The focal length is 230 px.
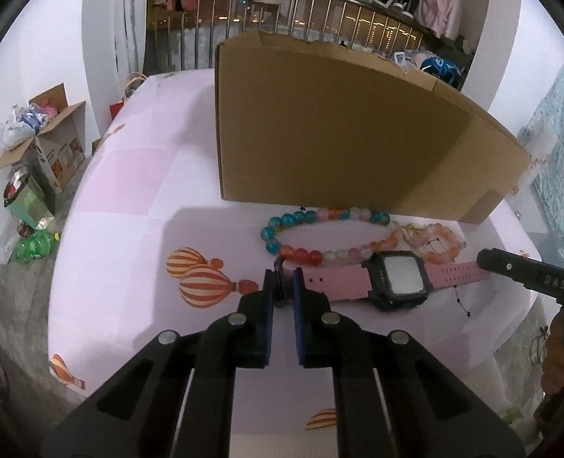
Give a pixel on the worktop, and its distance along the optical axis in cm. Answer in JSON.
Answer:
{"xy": [136, 207], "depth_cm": 15.9}

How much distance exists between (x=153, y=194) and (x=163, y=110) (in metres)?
0.193

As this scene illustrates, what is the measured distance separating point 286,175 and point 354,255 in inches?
2.89

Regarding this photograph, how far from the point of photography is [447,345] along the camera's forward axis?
118 mm

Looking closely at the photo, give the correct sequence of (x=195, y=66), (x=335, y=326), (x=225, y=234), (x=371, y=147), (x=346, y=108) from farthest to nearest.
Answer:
1. (x=195, y=66)
2. (x=225, y=234)
3. (x=371, y=147)
4. (x=346, y=108)
5. (x=335, y=326)

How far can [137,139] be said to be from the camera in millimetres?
220

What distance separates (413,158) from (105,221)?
246 millimetres

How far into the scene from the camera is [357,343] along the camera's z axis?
0.214 ft

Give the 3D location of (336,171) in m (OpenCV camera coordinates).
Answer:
(0.038, -0.040, 0.150)

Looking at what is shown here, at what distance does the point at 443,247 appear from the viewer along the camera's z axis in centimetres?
17.6

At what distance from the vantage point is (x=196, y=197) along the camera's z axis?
0.174 m

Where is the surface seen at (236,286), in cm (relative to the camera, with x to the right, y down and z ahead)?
(-2.8, 3.5, 13.4)

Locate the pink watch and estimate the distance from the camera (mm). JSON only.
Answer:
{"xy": [378, 281], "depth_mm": 130}

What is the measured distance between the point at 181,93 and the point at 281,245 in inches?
13.77

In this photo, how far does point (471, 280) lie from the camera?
0.153m

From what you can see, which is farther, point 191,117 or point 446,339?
point 191,117

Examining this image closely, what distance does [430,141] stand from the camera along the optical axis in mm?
122

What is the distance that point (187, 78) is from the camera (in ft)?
1.243

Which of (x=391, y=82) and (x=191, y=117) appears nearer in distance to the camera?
(x=391, y=82)
